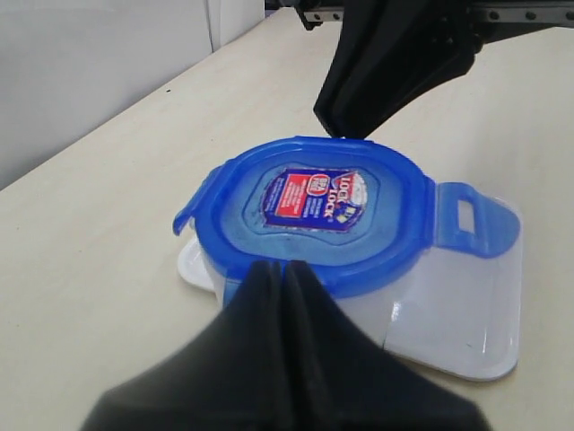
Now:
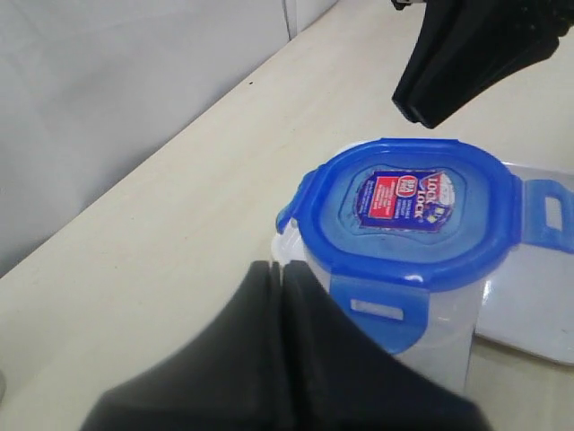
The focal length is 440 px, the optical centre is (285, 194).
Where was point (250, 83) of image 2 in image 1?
[167, 90]
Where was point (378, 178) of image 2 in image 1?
[290, 175]
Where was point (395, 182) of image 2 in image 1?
[307, 180]
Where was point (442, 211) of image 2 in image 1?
[353, 211]
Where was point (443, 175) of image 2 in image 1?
[356, 175]
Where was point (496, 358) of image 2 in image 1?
hidden
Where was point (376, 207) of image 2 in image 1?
[284, 205]
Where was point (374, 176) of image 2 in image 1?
[285, 173]
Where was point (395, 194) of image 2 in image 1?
[306, 192]
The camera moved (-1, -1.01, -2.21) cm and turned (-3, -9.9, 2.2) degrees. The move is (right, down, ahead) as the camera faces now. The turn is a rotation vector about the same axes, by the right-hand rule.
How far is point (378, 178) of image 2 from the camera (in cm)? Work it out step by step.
Same point in image 1: (290, 175)
Lens distortion: small
With the camera's turn undone = (290, 175) rotated by (3, 9.9, -2.2) degrees = (366, 150)
Parallax in y = 150 - 178 = -28 px
Pixels from centre = 150 - 194 = -44 px
Depth = (focal length * move down - pixels from centre * move ahead) / parallax = (440 * (-1.01) - (-44) * (-2.21)) / (-28) = (-444.4 - 97.24) / (-28) = -541.64 / (-28) = 19.3 cm
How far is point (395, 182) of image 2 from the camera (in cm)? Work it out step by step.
Same point in image 1: (307, 180)
Lens distortion: small
With the camera's turn undone = (307, 180) rotated by (3, 9.9, -2.2) degrees = (384, 154)
Parallax in y = 154 - 182 = -28 px
Pixels from centre = 154 - 194 = -40 px
Depth = (focal length * move down - pixels from centre * move ahead) / parallax = (440 * (-1.01) - (-40) * (-2.21)) / (-28) = (-444.4 - 88.4) / (-28) = -532.8 / (-28) = 19.0 cm
